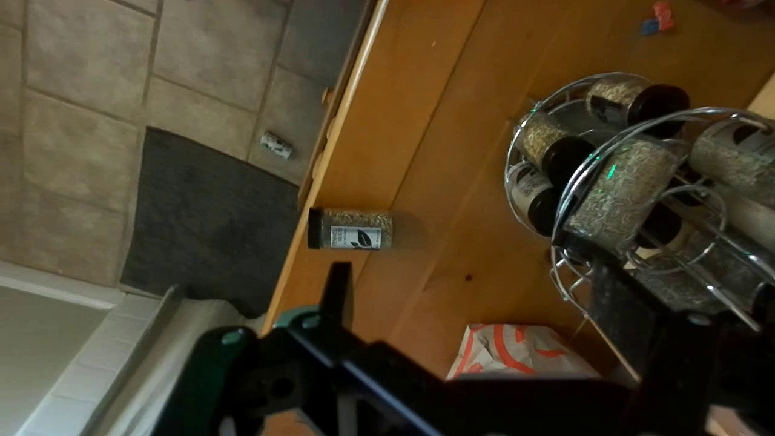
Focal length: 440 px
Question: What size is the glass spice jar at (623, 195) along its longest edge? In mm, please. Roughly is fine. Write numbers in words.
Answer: Seventy-four millimetres

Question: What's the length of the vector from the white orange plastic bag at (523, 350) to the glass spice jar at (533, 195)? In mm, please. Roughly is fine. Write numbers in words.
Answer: Two hundred twenty millimetres

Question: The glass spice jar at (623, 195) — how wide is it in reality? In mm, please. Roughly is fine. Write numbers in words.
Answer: Forty millimetres

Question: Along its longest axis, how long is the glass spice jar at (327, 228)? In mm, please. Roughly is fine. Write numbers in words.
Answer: Eighty-eight millimetres

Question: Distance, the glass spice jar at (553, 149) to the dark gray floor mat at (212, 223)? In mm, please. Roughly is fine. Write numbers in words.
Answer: One thousand three hundred forty-four millimetres

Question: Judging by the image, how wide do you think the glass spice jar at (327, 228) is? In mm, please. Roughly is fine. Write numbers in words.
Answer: Forty-one millimetres

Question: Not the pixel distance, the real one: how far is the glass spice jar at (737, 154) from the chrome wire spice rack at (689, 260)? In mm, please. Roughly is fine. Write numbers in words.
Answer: Ninety-three millimetres

